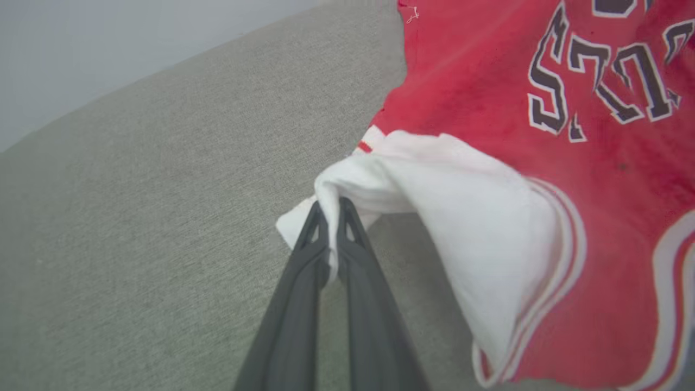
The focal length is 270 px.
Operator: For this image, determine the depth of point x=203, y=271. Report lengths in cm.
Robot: ~15.2 cm
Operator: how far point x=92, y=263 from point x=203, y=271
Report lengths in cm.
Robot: ~8.6 cm
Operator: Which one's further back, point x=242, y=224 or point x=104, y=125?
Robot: point x=104, y=125
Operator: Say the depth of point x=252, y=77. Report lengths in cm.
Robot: ~26.1 cm
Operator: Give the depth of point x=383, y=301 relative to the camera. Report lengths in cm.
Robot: ~6.4 cm
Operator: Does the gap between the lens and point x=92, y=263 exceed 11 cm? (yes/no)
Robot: yes
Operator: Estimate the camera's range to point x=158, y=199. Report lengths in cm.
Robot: ~18.7 cm
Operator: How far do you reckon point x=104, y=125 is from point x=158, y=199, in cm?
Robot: ~16.4 cm
